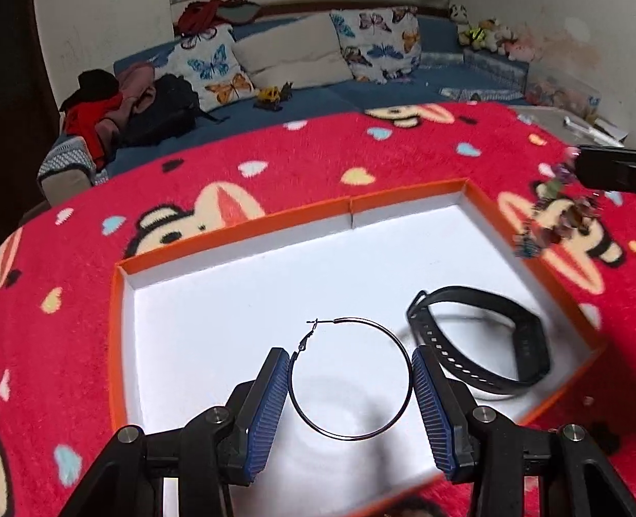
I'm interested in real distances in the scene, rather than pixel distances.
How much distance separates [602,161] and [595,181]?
0.034ft

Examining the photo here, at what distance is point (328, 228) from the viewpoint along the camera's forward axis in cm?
24.7

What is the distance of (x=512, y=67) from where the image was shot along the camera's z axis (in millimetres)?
1424

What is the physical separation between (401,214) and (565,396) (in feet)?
0.65

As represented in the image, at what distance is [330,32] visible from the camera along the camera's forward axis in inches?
55.50

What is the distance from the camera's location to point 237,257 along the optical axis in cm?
23.4

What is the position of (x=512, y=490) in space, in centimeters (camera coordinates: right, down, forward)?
(4.4, 5.5, 4.9)

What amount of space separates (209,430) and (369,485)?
11.2cm

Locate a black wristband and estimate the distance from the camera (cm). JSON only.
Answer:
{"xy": [480, 340], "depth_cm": 18.7}

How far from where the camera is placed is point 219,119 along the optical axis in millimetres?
1220

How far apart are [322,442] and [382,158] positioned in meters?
0.29

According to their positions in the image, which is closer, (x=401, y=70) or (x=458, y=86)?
(x=458, y=86)

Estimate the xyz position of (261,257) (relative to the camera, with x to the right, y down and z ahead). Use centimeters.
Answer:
(-4.3, -0.1, 23.7)

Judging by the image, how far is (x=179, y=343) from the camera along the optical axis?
0.627ft

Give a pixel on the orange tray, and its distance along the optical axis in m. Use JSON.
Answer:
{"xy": [117, 325], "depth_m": 0.171}

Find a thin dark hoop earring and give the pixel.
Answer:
[351,379]

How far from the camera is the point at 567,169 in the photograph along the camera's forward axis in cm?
11.0

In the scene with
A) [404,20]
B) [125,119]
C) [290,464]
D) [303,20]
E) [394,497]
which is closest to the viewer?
[394,497]

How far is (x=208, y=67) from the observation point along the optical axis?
1.29 m

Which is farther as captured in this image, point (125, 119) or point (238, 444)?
point (125, 119)
